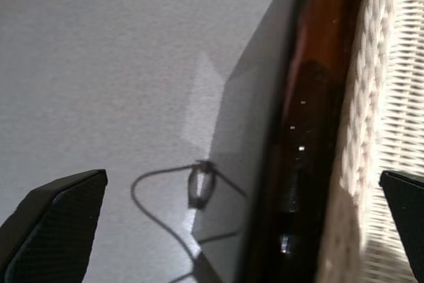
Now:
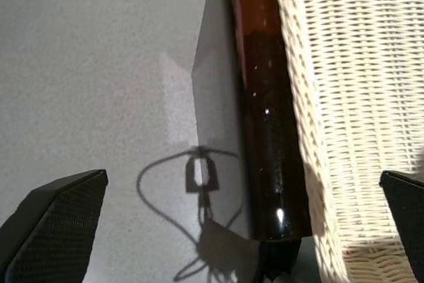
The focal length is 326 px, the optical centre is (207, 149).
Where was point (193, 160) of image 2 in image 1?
[196, 174]
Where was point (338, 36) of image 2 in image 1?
[411, 89]
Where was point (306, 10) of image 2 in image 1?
[384, 48]
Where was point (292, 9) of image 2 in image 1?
[379, 35]
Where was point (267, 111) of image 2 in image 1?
[301, 148]
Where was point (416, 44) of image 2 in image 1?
out of view
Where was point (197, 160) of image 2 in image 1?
[201, 175]
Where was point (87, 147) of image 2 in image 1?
[95, 121]
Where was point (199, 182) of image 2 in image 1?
[196, 196]
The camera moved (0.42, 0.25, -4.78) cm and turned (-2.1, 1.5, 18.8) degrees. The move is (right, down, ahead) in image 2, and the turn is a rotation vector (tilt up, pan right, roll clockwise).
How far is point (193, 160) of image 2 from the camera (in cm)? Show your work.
Same point in image 1: (196, 174)
Lens distortion: small
Corrected for the turn = (196, 174) rotated by (2.1, -1.5, -18.8) degrees = (194, 166)
Disparity in y = 166 - 160 = 6 px, too small to triangulate
Estimated depth ≈ 62.4 cm
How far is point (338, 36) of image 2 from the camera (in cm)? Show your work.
Same point in image 1: (411, 89)
Lens distortion: small
Corrected for the turn = (411, 89) rotated by (2.1, -1.5, -18.8) degrees = (370, 17)
Disparity in x = 370 - 338 = 32 px
Pixels from centre = 370 - 207 = 163 px
Depth = (focal length · move right - pixels from centre · move ahead) / disparity = (326 · 0.42 - 163 · (-4.78)) / 32 = (136.92 - (-779.14)) / 32 = 916.06 / 32 = 28.6 cm
